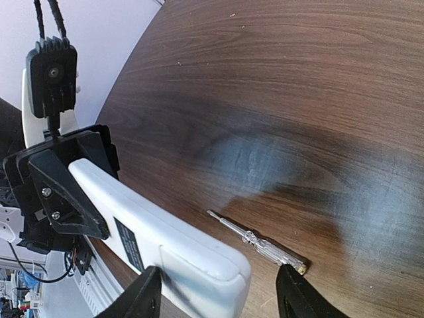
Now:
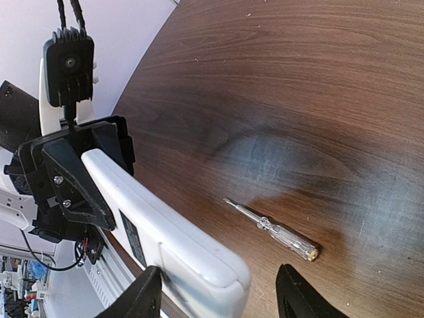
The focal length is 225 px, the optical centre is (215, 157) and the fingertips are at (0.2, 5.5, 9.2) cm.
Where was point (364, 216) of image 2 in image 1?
[355, 230]
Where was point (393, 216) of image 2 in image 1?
[386, 229]
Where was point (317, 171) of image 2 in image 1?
[304, 182]
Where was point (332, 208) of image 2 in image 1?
[320, 221]
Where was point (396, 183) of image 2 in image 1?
[389, 194]
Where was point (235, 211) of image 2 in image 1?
[219, 224]
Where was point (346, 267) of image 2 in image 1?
[336, 282]
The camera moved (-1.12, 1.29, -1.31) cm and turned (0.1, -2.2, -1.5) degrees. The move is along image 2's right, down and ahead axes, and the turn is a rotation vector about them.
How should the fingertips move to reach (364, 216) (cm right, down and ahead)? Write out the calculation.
Same point in image 1: (355, 230)
Lens distortion: too large to triangulate
Depth ≈ 17.6 cm
Right of the camera ≈ 14.2 cm
Down from the camera ≈ 5.6 cm
From the fingertips = (right, down, depth) − fingertips = (14.2, 5.6, 17.6) − (0.2, 5.5, 9.2) = (14.0, 0.1, 8.4) cm
Between the fingers? no
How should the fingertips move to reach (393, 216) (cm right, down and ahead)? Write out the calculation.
Same point in image 1: (386, 229)
Lens distortion: too large to triangulate
Depth ≈ 15.9 cm
Right of the camera ≈ 16.7 cm
Down from the camera ≈ 5.5 cm
From the fingertips = (right, down, depth) − fingertips = (16.7, 5.5, 15.9) − (0.2, 5.5, 9.2) = (16.5, 0.0, 6.7) cm
Between the fingers? no
